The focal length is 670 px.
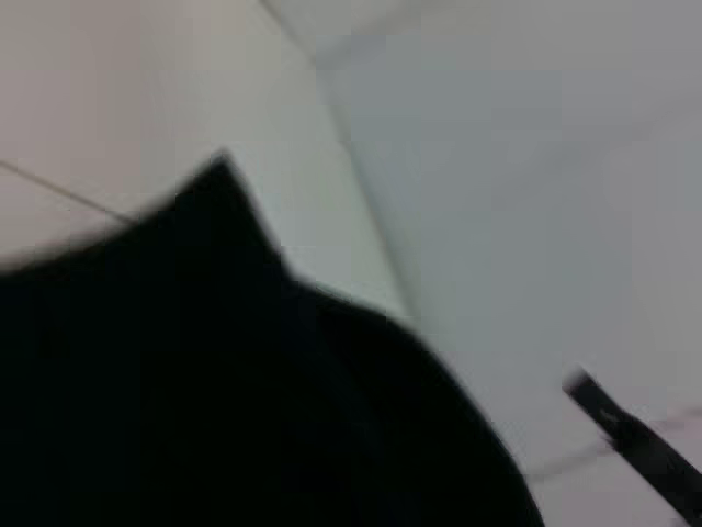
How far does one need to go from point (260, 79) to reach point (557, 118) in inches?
17.49

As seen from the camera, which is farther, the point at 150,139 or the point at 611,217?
the point at 611,217

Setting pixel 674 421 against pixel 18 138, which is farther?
pixel 674 421

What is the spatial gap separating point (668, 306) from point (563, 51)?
413mm

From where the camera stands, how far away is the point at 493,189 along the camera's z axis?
99.9cm

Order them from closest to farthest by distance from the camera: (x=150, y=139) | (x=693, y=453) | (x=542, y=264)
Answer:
(x=150, y=139), (x=693, y=453), (x=542, y=264)

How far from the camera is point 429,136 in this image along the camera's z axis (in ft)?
3.503

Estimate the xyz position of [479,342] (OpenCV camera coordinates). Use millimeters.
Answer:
(193, 106, 947)

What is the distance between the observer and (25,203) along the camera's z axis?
365 mm

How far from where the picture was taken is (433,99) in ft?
3.546

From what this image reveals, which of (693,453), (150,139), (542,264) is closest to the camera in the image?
(150,139)

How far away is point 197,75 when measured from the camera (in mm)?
660

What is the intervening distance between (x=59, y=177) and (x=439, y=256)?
68.5 cm

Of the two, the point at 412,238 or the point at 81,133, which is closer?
the point at 81,133

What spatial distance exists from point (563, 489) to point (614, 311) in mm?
237

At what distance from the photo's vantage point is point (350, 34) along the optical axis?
1106 millimetres

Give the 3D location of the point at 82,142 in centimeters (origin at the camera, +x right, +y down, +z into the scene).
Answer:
(-16.9, -8.1, 43.7)

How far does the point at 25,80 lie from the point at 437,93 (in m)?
0.767

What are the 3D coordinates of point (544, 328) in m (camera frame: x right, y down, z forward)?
(0.273, 0.084, 0.912)

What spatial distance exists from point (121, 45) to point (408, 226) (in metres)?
0.583

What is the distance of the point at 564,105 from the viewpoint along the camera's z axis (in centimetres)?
98.5

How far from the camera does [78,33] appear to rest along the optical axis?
498 millimetres

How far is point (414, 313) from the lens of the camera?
37.69 inches
